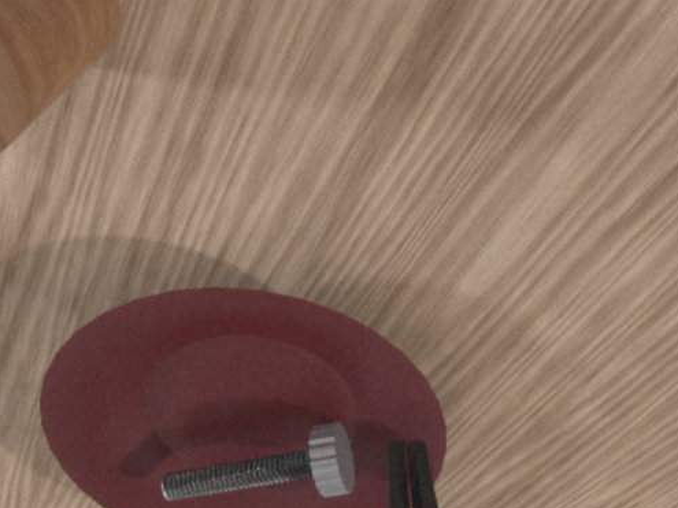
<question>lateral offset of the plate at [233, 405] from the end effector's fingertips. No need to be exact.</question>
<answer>0.06 meters to the left</answer>
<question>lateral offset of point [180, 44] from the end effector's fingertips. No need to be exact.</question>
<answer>0.06 meters to the left</answer>
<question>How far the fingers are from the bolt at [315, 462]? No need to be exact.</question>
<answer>about 0.11 meters</answer>
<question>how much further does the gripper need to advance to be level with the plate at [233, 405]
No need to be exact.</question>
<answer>about 0.09 meters</answer>
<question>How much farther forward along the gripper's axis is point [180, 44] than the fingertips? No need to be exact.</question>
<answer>about 0.10 meters</answer>
